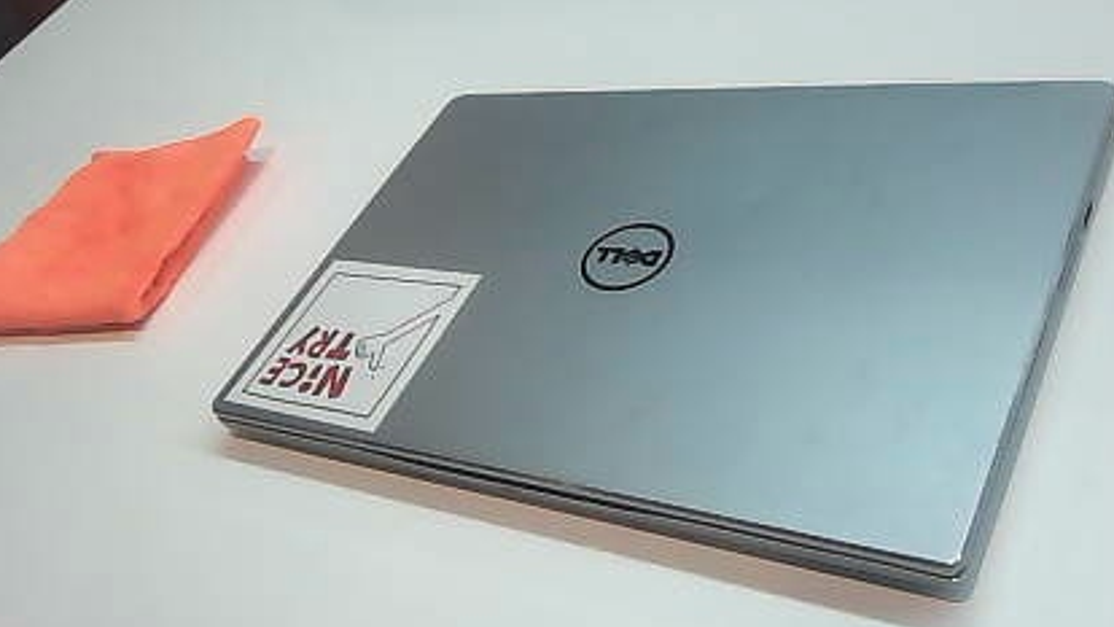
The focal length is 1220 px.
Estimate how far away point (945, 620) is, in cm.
35.8
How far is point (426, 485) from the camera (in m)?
0.481
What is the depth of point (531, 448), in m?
0.448
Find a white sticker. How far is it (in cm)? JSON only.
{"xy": [353, 343], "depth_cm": 53.6}
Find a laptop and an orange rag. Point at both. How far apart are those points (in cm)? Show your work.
Laptop: at (746, 321), depth: about 45.2 cm
Orange rag: at (95, 259), depth: about 70.3 cm
Gap across the image: about 31.9 cm
Depth gap = 70.3 - 45.2 = 25.1 cm
Total distance = sqrt(gap across the image^2 + depth gap^2) = sqrt(31.9^2 + 25.1^2) = 40.6 cm
